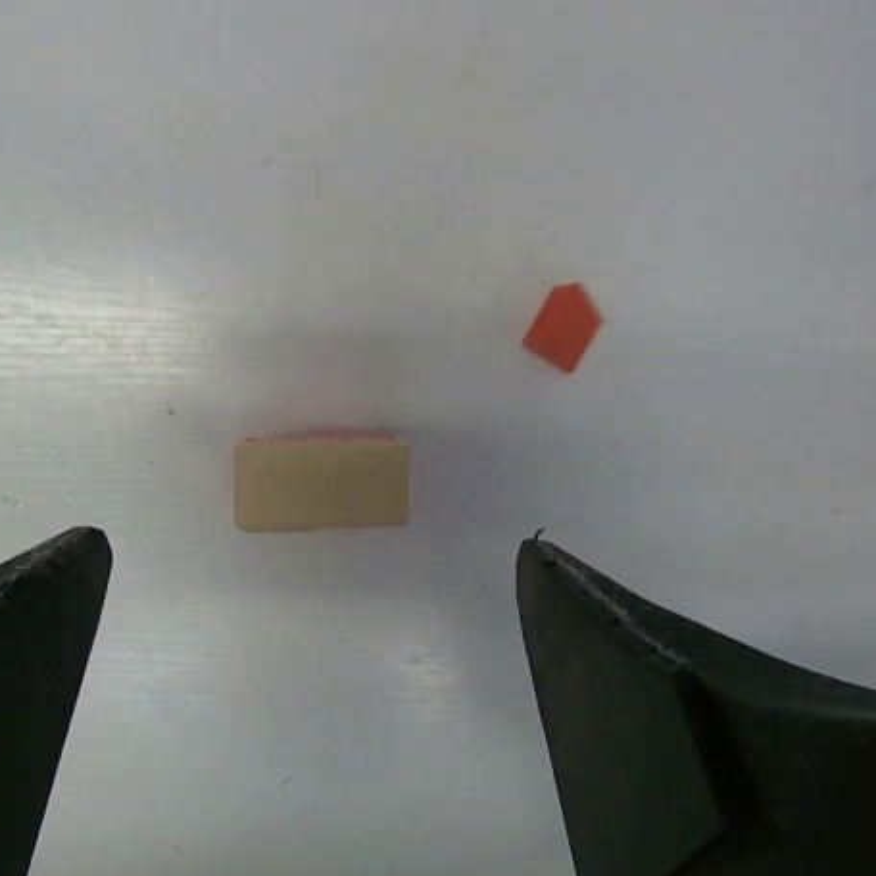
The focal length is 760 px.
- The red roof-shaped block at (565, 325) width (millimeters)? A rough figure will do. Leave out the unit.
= 27
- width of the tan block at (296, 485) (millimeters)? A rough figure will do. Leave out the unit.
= 31
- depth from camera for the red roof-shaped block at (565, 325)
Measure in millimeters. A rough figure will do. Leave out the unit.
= 328
